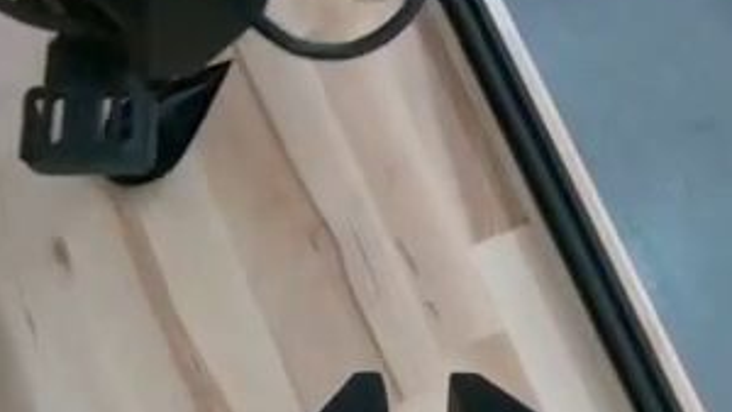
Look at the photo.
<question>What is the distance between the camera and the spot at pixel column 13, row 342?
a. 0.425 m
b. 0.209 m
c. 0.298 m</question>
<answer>a</answer>
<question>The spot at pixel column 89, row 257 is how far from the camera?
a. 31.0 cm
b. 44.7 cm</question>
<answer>b</answer>
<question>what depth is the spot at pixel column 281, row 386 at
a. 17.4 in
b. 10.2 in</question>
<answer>a</answer>
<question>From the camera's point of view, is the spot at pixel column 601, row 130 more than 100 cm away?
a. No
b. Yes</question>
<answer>b</answer>
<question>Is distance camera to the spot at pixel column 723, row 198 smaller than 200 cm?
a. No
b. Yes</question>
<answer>b</answer>
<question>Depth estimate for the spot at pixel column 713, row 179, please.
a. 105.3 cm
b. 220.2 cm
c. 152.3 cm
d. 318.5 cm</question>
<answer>c</answer>
